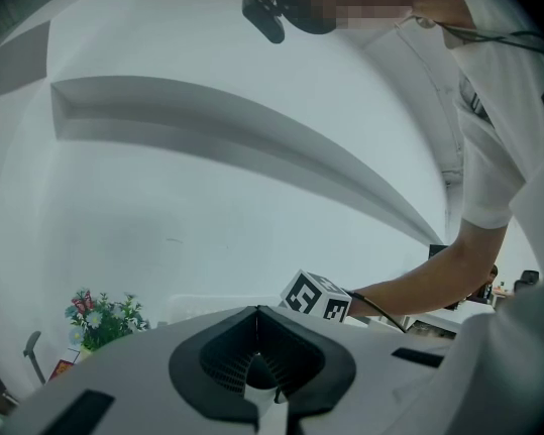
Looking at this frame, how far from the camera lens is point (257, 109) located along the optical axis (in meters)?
0.437

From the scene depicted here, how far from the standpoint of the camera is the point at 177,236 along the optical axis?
17.21 inches

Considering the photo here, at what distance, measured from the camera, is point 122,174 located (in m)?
0.359

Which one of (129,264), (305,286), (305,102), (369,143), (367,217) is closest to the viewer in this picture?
(305,286)

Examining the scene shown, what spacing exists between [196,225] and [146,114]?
45.8cm

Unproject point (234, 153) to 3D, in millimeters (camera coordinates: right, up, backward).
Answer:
(-135, 239, -536)

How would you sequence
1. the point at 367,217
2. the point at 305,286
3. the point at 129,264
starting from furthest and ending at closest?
the point at 367,217, the point at 129,264, the point at 305,286

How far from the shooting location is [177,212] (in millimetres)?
440

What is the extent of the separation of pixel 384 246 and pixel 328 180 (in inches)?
29.04

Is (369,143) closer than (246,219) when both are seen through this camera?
No

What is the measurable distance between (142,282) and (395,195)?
1.389 m

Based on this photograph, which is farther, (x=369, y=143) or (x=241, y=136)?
(x=369, y=143)

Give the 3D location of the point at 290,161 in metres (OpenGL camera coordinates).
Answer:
(0.080, 0.241, -0.645)

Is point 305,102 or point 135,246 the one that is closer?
point 135,246

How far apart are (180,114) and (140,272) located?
571 mm

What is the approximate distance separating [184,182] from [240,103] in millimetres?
313

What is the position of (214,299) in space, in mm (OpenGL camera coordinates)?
(-113, -163, -265)

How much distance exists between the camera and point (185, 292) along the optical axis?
0.433m

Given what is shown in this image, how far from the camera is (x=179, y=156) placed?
17.60 inches

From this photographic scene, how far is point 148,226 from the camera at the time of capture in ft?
1.301

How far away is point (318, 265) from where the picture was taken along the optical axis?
699mm

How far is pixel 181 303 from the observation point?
0.224m

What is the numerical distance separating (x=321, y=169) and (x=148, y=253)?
2.630 feet
